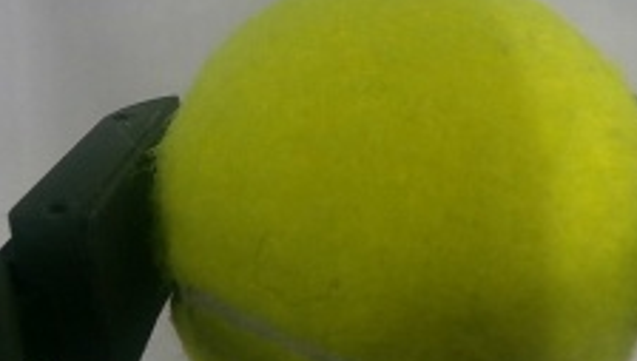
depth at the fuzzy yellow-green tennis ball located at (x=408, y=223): 7 centimeters.
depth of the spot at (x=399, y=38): 8 centimeters.
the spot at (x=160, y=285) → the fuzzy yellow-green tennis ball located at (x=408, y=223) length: 4 centimeters.
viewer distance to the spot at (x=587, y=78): 8 centimeters.
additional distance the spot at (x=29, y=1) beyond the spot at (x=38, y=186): 15 centimeters.
